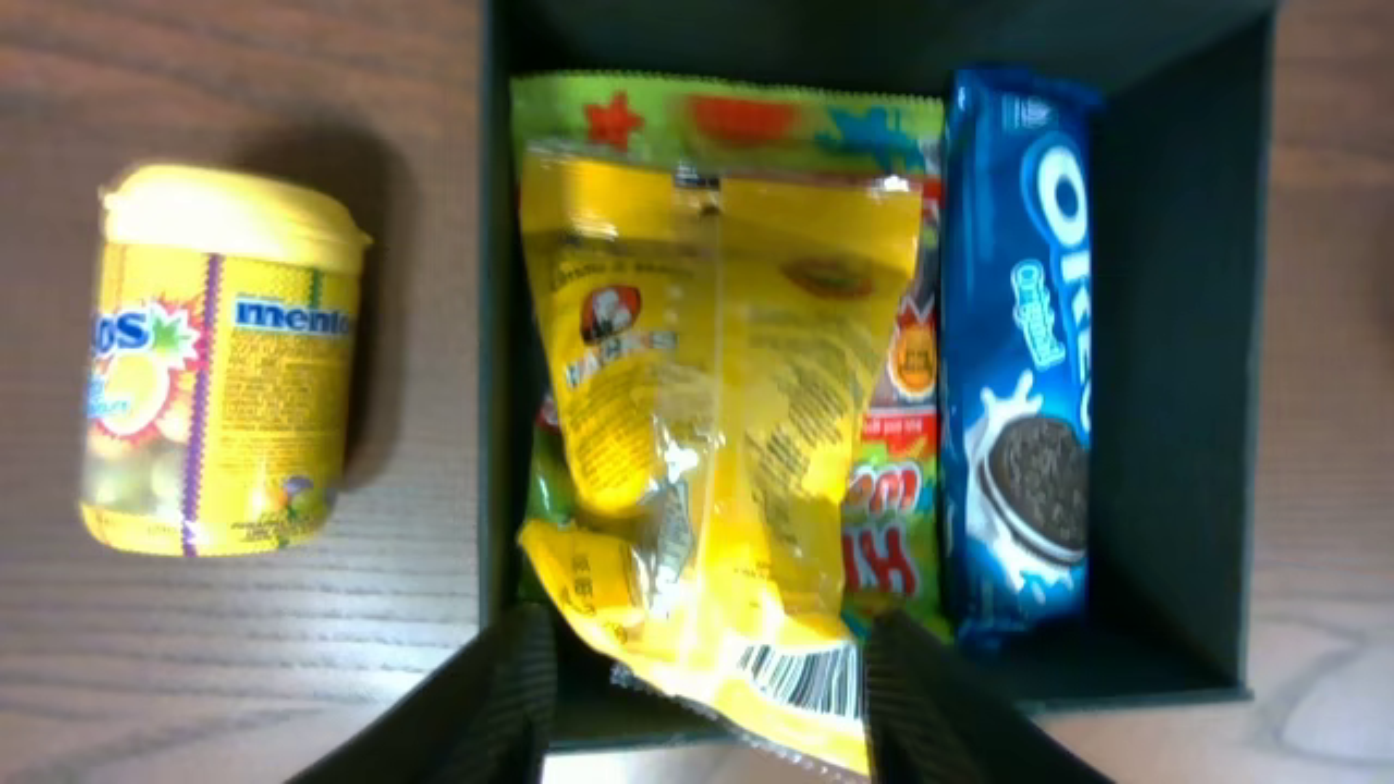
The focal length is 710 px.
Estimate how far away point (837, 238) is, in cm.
20.0
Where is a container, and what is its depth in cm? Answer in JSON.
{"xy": [225, 319], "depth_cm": 16.3}
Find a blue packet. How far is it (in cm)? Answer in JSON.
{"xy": [1013, 284], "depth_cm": 21.2}
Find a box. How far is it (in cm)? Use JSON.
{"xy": [1168, 53], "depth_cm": 19.9}
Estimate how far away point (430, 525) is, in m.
0.226
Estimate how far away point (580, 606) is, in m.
0.163
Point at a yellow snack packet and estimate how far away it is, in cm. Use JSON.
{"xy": [719, 290], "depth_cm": 17.8}
